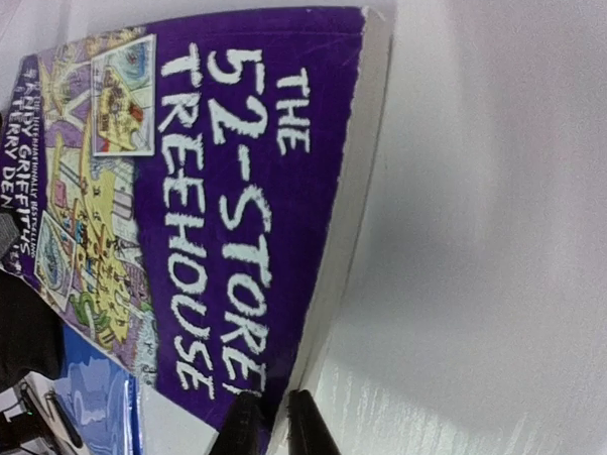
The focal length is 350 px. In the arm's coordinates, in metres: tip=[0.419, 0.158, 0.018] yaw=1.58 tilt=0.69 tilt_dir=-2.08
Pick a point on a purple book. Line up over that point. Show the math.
Purple book: pixel (185, 165)
Spot straight below the gripper: (284, 401)
Offset right in the picture ≈ -0.027 m
Offset up in the picture ≈ 0.068 m
Picture right, in the arm's axes = (cos(yaw), sin(yaw)) = (cos(1.58), sin(1.58)) = (-0.009, 1.000)
Picture up, in the arm's axes = (-sin(yaw), cos(yaw)) = (-1.000, -0.009)
Move = offset right * picture right + offset up * picture up = -0.027 * (-0.009, 1.000) + 0.068 * (-1.000, -0.009) = (-0.068, -0.028) m
New position = tip + move = (0.419, 0.158) + (-0.068, -0.028) = (0.351, 0.130) m
Length of the move = sqrt((-0.068)^2 + (-0.028)^2) = 0.074 m
Lined up already (within 0.02 m)? 0.074 >= 0.02, so no
